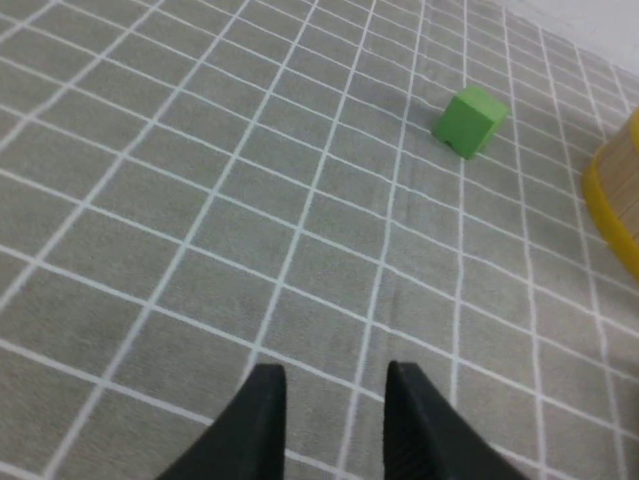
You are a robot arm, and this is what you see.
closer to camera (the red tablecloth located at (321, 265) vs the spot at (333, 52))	not in this picture
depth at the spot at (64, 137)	271 millimeters
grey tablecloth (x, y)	(297, 267)
